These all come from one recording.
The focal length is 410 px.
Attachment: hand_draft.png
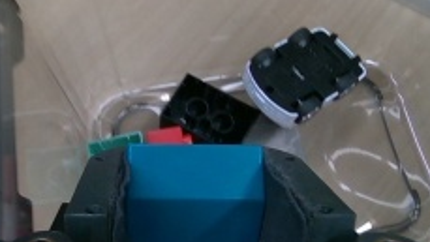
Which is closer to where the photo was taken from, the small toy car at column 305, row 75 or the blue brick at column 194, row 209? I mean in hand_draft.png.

blue brick

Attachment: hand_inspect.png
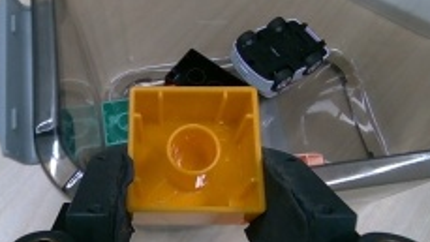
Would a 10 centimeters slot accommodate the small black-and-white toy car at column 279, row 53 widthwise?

yes

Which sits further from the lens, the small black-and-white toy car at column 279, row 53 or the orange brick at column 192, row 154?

small black-and-white toy car

